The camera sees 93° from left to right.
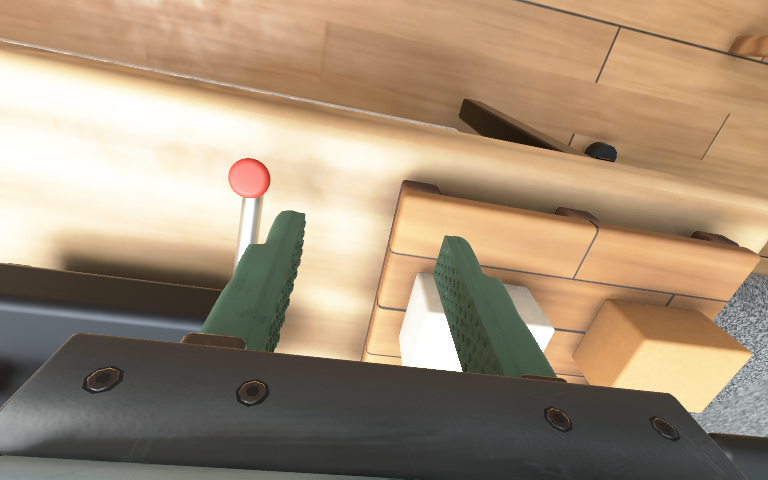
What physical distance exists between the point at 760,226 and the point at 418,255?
283mm

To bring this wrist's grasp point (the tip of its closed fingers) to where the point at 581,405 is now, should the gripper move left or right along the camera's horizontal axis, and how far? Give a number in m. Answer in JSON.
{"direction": "right", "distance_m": 0.040}

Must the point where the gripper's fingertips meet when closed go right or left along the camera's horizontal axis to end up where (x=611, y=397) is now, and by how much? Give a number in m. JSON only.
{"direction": "right", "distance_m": 0.048}

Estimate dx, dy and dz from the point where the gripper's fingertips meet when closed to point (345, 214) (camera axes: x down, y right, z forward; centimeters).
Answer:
(-2.1, -2.3, 11.6)

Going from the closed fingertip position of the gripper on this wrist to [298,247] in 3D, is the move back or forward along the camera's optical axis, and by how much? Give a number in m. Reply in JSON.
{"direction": "back", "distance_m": 0.027}

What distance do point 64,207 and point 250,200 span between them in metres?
0.15

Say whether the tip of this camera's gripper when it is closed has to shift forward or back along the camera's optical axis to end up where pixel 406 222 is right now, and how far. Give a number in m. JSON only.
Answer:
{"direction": "forward", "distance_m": 0.076}

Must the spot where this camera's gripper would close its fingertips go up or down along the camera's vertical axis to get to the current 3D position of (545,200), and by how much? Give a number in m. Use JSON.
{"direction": "up", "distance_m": 0.031}

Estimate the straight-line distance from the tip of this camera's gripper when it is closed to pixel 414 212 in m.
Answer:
0.08

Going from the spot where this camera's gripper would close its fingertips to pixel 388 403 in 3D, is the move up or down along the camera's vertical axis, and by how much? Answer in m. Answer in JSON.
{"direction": "down", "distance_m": 0.024}

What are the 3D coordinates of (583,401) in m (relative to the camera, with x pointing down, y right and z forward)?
(0.030, 0.036, 0.067)

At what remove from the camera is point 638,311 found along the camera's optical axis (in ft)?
0.84

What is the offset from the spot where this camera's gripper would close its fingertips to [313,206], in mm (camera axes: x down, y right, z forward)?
(-26, -46, 111)

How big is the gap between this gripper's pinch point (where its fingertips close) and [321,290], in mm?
158

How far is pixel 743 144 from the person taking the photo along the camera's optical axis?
3.444 feet

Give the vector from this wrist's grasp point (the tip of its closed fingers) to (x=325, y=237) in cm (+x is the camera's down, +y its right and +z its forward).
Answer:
(-0.4, -3.9, 12.4)

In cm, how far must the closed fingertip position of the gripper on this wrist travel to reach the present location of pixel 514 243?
12.5

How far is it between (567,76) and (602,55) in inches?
3.60

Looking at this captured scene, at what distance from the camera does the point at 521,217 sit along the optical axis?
23.2 centimetres

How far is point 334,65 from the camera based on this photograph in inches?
35.30
